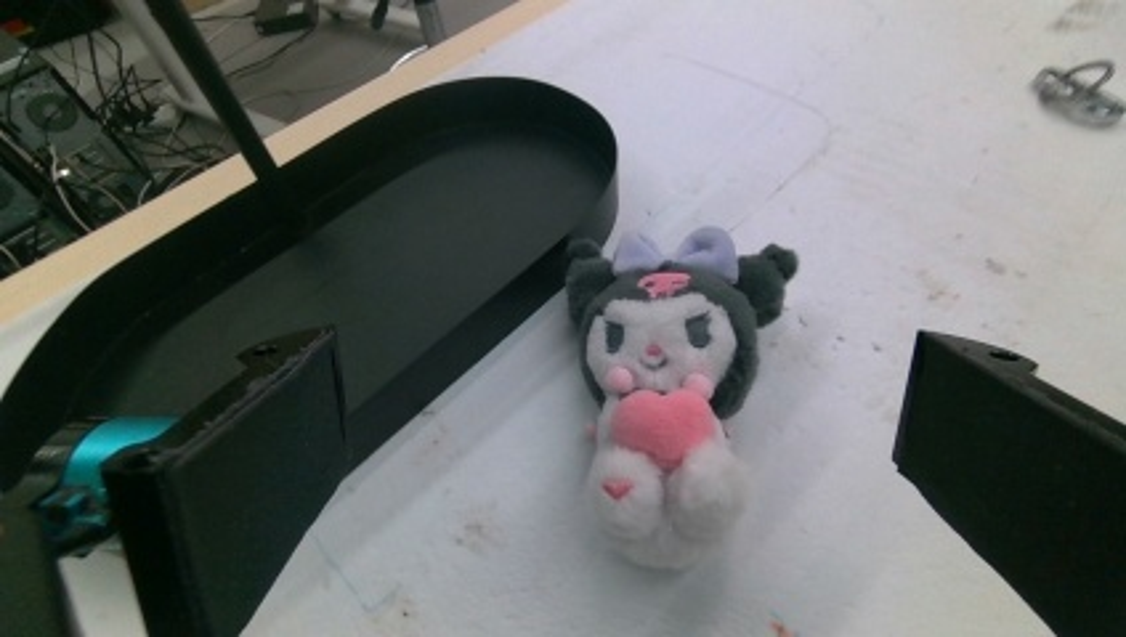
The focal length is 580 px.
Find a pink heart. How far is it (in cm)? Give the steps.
Pixel: (662, 423)
Endpoints: (612, 429), (713, 429)
Span in pixels = 713 - 612 = 101 px
True span ≈ 2.9 cm
Depth = focal length * true span / span in pixels = 580 * 2.9 / 101 = 16.7 cm
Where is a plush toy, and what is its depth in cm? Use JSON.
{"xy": [670, 314], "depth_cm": 19.0}
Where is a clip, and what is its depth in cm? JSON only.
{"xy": [1074, 99], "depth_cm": 31.1}
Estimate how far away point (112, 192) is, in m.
1.351
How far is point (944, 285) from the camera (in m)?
0.251
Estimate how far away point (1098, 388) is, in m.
0.216
